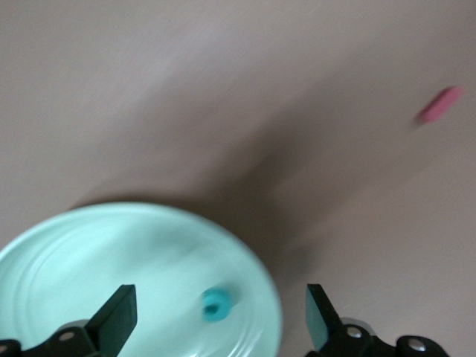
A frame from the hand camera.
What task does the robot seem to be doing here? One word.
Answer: Sorting
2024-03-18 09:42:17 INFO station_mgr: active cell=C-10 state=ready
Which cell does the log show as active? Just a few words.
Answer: Cell C-10
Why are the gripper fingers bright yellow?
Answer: They're not yellow, they're black.
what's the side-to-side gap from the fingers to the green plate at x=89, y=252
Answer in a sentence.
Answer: Centering the tool tip on the green plate at x=89, y=252 calls for a sideways translation of 0.09 meters left.
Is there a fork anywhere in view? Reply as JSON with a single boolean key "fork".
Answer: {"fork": false}
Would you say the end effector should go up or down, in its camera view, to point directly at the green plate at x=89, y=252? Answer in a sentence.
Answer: To aim directly at the green plate at x=89, y=252, the end effector must shift, in its own camera frame, up.
